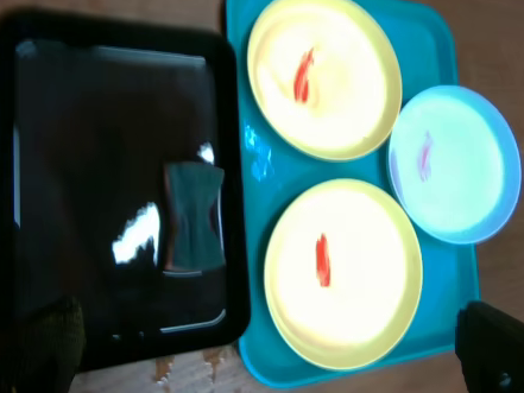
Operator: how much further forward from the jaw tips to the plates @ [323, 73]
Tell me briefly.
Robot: The plates @ [323, 73]: 362 millimeters.
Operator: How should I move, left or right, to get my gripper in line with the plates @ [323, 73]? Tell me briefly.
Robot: I'm going with right.
